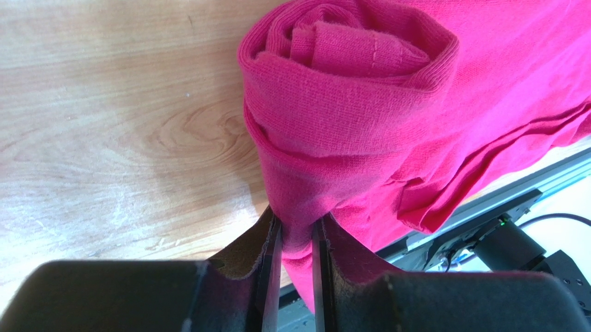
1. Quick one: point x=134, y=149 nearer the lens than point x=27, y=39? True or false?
False
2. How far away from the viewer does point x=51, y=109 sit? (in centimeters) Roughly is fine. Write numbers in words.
Eight centimetres
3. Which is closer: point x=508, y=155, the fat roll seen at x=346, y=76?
The fat roll seen at x=346, y=76
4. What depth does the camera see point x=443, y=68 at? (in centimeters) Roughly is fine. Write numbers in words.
Nine centimetres
